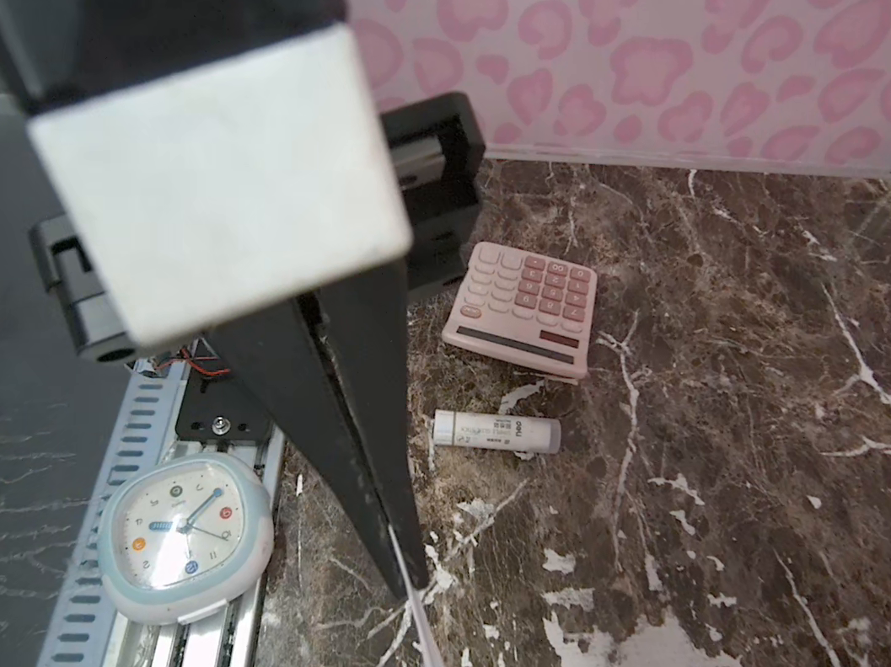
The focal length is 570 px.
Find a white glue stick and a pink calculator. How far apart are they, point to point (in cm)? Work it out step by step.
White glue stick: at (496, 430), depth ≈ 43.0 cm
Pink calculator: at (523, 306), depth ≈ 49.3 cm
Difference across the image ≈ 10.0 cm
Depth difference = 49.3 − 43.0 = 6.3 cm
Total distance = √(difference across the image² + depth difference²) = √(10.0² + 6.3²) = 11.8 cm
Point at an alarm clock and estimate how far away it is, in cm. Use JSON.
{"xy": [186, 544], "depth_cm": 36.8}
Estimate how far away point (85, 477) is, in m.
0.41
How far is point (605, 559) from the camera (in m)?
0.41
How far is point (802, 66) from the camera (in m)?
0.63
